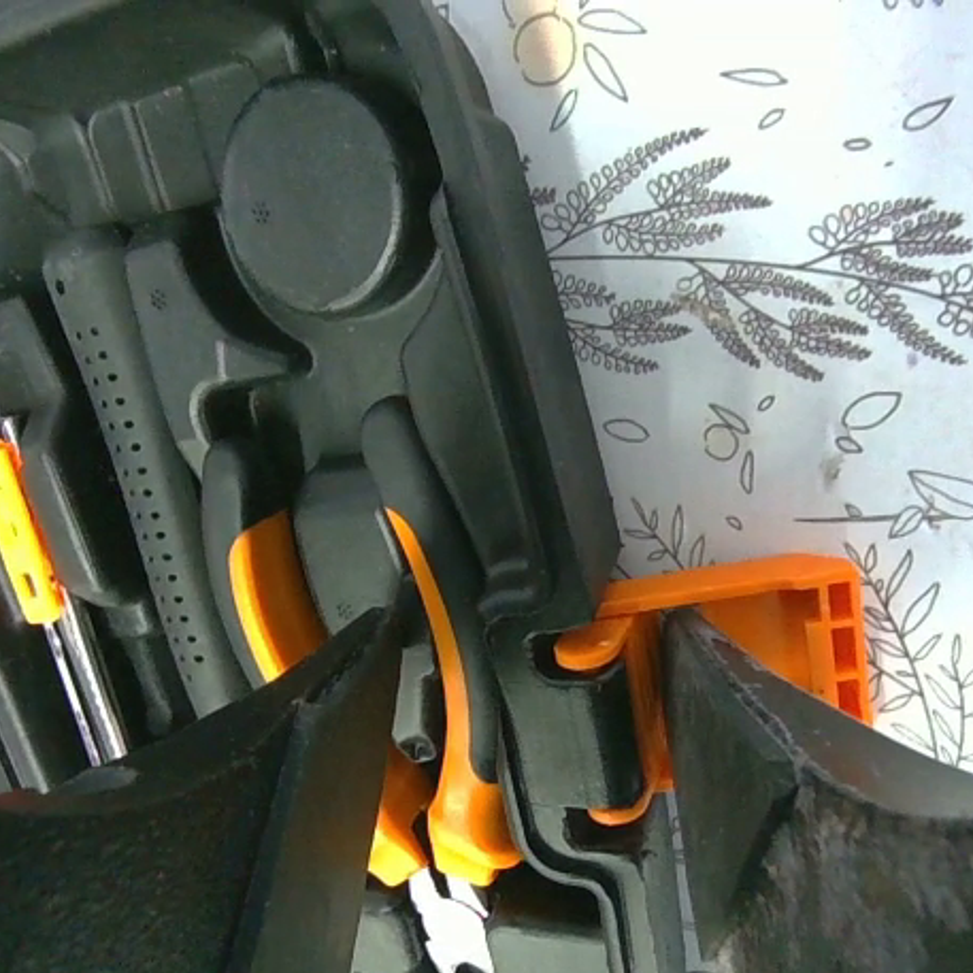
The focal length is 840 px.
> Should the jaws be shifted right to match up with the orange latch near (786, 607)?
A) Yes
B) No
A
